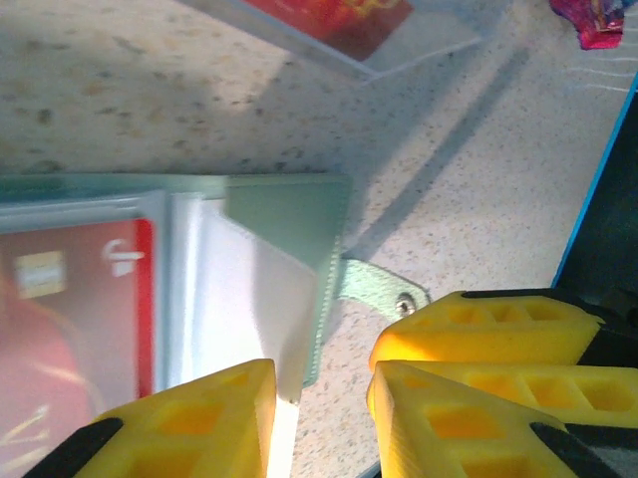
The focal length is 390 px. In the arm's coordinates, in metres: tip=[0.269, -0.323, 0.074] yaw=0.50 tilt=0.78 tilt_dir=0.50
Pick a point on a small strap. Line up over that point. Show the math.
Small strap: pixel (385, 289)
Spot straight below the gripper: (214, 292)
Error right in the picture ~ 0.075 m
Error up in the picture ~ -0.028 m
Picture right, in the arm's axes = (cos(yaw), sin(yaw)) = (cos(0.50), sin(0.50)) = (0.878, 0.479)
Picture up, in the arm's axes = (-sin(yaw), cos(yaw)) = (-0.479, 0.878)
Move = error right * picture right + error up * picture up = 0.075 * (0.878, 0.479) + (-0.028) * (-0.479, 0.878) = (0.079, 0.011) m
Target = tip + move = (0.269, -0.323) + (0.079, 0.011) = (0.348, -0.312) m
Distance to move = sqrt(0.079**2 + 0.011**2) = 0.080 m
Lined up to begin with (within 0.02 m)? 0.080 >= 0.02, so no
